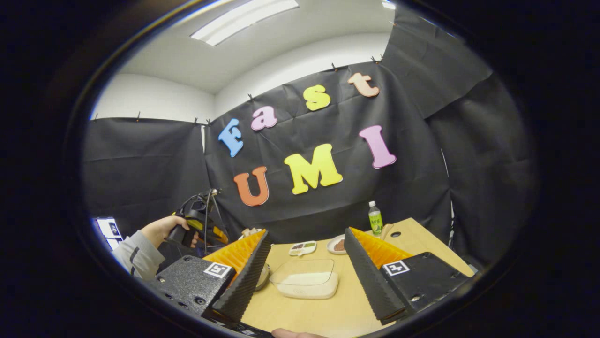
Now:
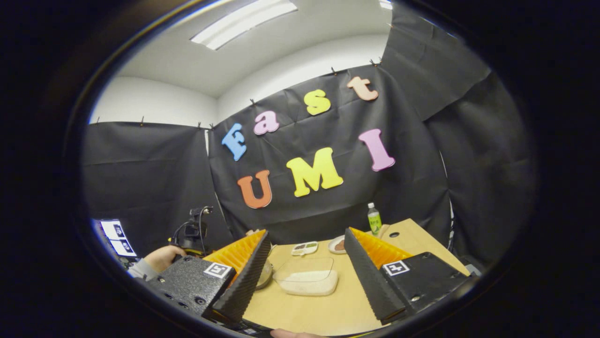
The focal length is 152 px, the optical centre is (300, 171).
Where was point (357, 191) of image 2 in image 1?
[357, 189]
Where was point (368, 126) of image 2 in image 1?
[369, 122]
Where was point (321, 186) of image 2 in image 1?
[320, 183]
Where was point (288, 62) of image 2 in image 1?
[288, 58]
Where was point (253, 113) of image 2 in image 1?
[251, 108]
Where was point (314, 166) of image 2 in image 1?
[313, 163]
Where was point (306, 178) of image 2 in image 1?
[305, 175]
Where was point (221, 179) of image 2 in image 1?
[217, 176]
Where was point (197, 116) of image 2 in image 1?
[194, 111]
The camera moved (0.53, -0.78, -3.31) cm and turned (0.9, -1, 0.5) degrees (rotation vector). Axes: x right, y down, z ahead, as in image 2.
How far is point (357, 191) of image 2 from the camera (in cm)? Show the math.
Same point in image 1: (357, 189)
Lens distortion: small
Without the rotation = (357, 189) rotated by (-0.9, 1, -0.5) degrees = (360, 191)
Shift in x = 360 - 357 = 3 px, too small to triangulate
Depth ≈ 89.3 cm
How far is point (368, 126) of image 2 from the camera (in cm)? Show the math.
Same point in image 1: (369, 122)
Lens distortion: too large to triangulate
Depth ≈ 90.3 cm
